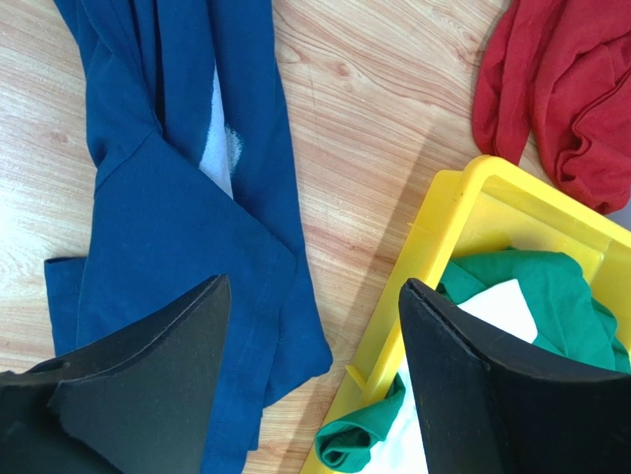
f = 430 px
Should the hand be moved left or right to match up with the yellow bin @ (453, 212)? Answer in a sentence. To bring the tool in line with the yellow bin @ (453, 212), nudge it right.
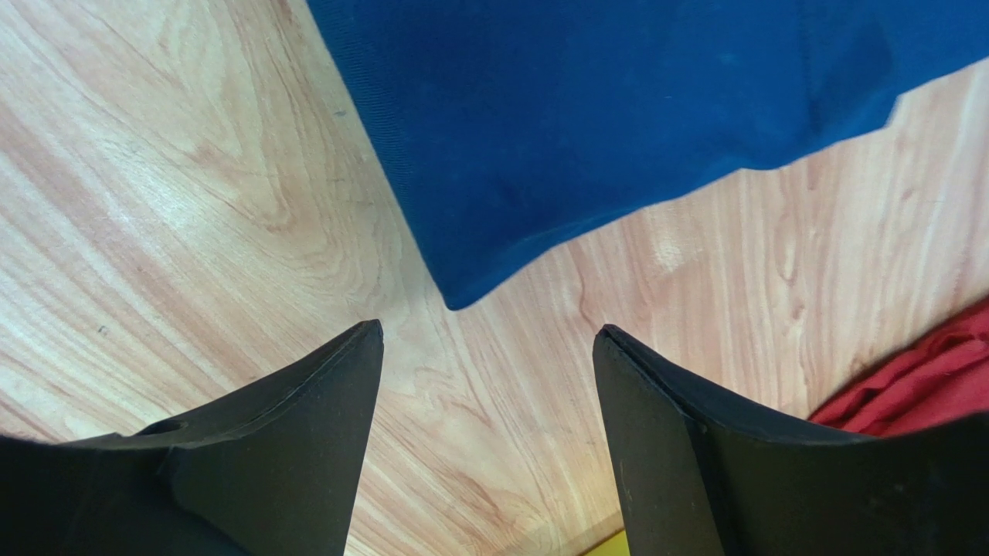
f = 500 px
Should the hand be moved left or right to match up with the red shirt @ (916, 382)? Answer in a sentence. To bring the tool in line with the red shirt @ (916, 382), nudge it right.
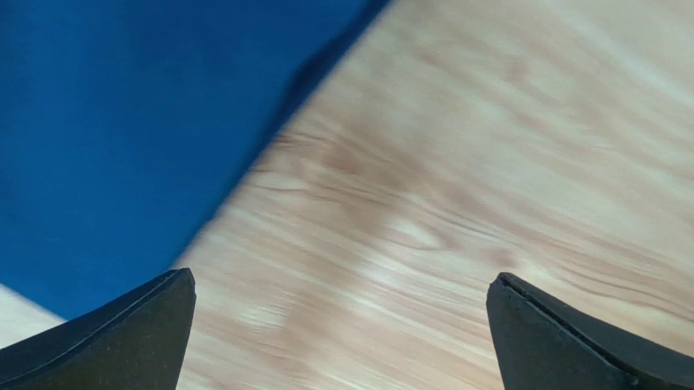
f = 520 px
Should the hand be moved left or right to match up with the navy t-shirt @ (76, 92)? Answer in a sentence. To bring the tool in line with the navy t-shirt @ (76, 92), nudge it left.
